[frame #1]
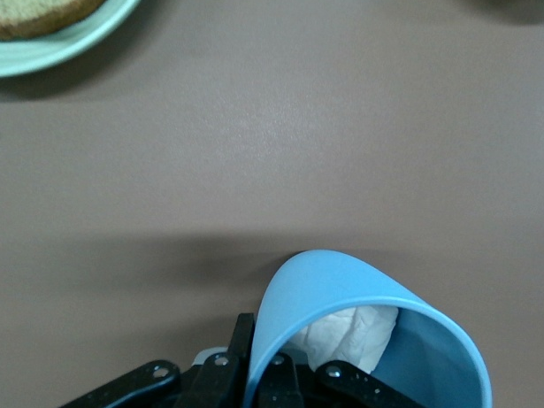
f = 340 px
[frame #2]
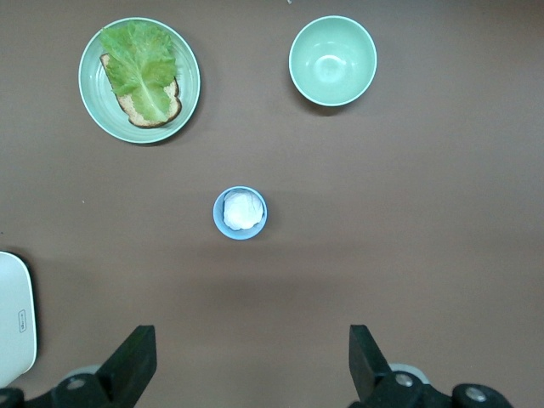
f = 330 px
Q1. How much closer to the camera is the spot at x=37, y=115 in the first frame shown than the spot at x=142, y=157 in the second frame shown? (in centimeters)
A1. 38.4 cm

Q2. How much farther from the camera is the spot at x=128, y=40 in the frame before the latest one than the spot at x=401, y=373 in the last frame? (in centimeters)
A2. 8.6 cm

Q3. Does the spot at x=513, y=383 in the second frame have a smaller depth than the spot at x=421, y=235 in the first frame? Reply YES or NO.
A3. NO

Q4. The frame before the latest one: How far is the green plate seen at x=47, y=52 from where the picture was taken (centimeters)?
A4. Approx. 17.8 cm

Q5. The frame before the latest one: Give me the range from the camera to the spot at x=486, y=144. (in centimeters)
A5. Approx. 21.3 cm

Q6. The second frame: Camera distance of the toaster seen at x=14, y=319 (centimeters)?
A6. Approx. 55.0 cm

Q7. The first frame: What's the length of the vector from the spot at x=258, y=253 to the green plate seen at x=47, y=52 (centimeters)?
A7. Approx. 15.5 cm

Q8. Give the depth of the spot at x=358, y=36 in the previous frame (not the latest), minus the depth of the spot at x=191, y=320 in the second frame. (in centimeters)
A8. -40.5 cm

